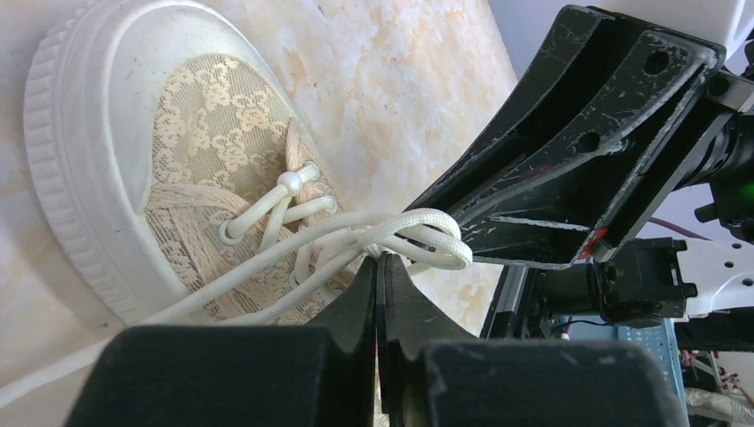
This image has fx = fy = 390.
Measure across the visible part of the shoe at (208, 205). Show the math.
Actual span ≈ 10.3 cm
Endpoints: (115, 312), (293, 109)
Apparent span = √((293 - 115)² + (312 - 109)²) = 270 px
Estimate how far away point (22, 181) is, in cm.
12.9
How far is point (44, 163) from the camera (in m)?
0.119
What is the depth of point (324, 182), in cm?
16.9
